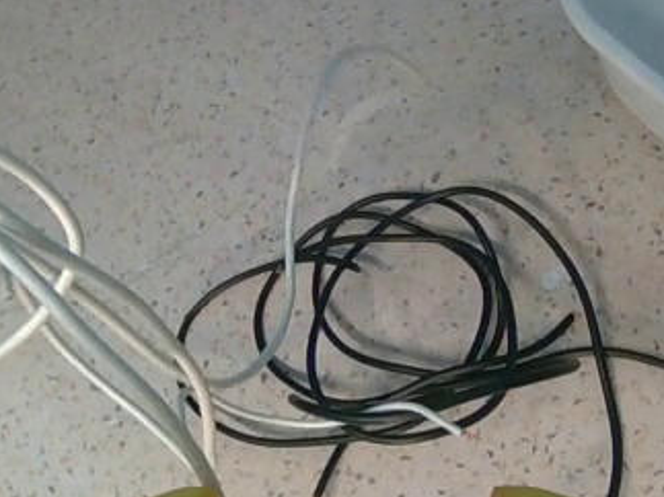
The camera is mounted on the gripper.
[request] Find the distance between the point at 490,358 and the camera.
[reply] In this image, the depth of the point at 490,358 is roughly 27.8 centimeters.
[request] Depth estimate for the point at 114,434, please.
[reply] The point at 114,434 has a depth from the camera of 33.6 centimeters.
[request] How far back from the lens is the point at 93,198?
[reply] Relative to the camera, the point at 93,198 sits at a depth of 39.2 centimeters.
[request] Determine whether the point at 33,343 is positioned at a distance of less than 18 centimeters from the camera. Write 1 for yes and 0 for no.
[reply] 0
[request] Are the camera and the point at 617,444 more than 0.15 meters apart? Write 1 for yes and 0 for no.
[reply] 1
